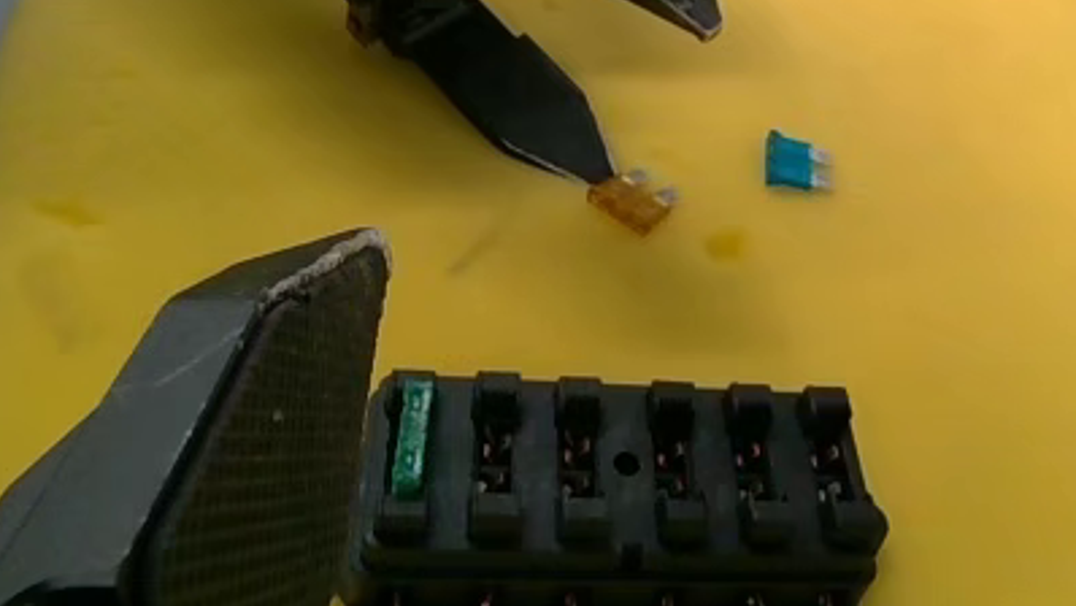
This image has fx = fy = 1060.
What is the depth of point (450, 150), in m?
0.277
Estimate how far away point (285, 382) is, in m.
0.076
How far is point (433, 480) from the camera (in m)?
0.180
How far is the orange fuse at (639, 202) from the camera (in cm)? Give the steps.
Real size ≈ 1.7 cm
Edges: (609, 182), (663, 218)
Size in pixels = √((663 - 609)² + (218 - 182)²) = 65 px
Distance from the camera = focal length × real size / size in pixels = 1060 × 1.7 / 65 = 27.7 cm
